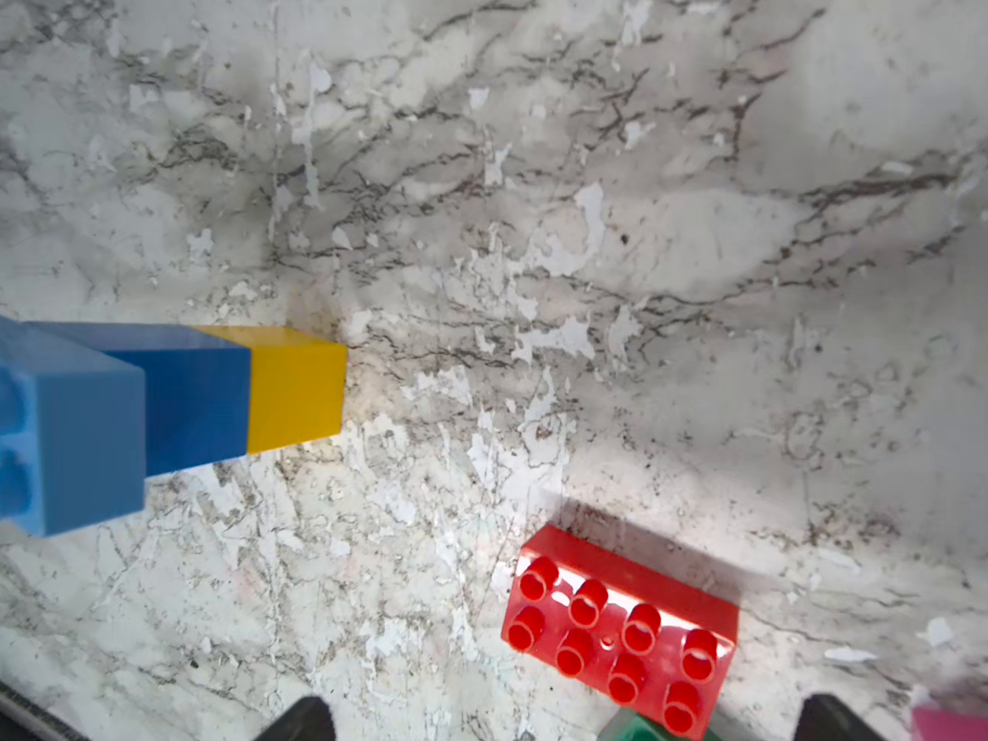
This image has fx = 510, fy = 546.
* **depth at the yellow brick located at <298, 365> (inches):** 6.6
* **the blue brick located at <4, 409> distance to camera (inches):** 3.8
* **the red studded plastic brick located at <636, 634> length estimate (inches):** 2.4
* **lens-to-red studded plastic brick located at <636, 634> distance (inches):** 5.5
